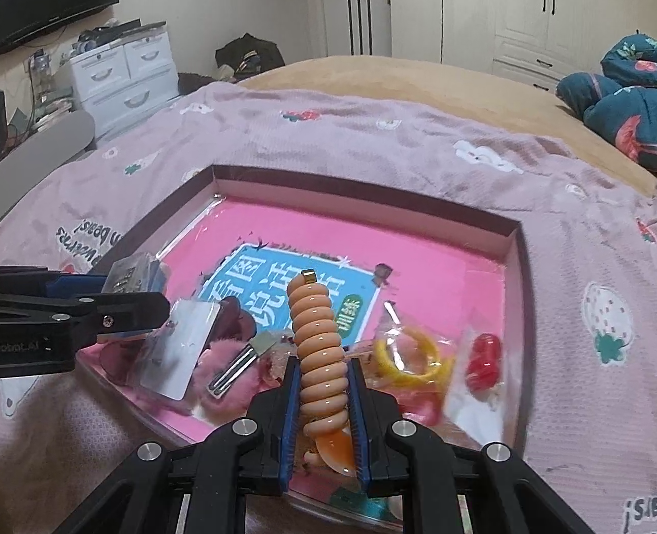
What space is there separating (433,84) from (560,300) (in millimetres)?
838

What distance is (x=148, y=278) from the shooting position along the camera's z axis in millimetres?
152

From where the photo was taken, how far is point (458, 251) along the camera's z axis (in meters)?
0.246

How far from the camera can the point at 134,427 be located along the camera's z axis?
0.482ft

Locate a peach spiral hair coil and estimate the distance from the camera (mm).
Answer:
(317,348), 111 mm

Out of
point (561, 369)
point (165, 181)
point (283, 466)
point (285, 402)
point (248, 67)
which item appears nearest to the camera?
point (283, 466)

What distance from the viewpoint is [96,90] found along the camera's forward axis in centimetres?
89.8

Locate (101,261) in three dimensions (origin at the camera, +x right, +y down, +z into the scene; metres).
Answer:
(-0.185, -0.008, 0.206)

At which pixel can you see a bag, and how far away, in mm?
[409, 356], 151 mm

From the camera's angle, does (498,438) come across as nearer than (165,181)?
Yes

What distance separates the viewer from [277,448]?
0.068 m

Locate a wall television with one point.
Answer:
[46, 2]

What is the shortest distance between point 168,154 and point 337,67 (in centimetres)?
86.8

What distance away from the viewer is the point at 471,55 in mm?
1757

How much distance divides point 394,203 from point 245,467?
232 millimetres

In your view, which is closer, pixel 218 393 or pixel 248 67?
pixel 218 393

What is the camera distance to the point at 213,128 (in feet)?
1.539

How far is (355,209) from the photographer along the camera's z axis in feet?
0.894

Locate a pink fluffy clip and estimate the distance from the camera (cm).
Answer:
(224, 363), 14.7 cm

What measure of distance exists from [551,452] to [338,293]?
17.4 cm

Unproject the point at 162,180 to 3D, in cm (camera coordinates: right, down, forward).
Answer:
(-21.2, -11.5, 35.0)
